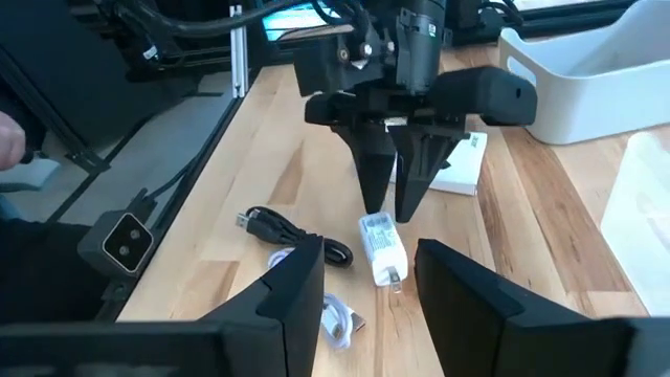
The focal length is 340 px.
[request] How far does the camera sit from the point at column 321, row 220? (in centimeters)
[reply] Looks like 32.8 cm.
[request] How far does the camera sit from the point at column 449, row 205? (in centimeters)
[reply] Looks like 31.8 cm.
[request] How far does the camera sit from the point at column 87, row 204? (in centimeters)
[reply] Looks like 181.4 cm.
[request] How far does the camera sit from the point at column 628, row 176? (in centimeters)
[reply] Looks like 30.7 cm.
[request] How far does the camera sit from the point at column 270, row 249? (in centimeters)
[reply] Looks like 31.3 cm.
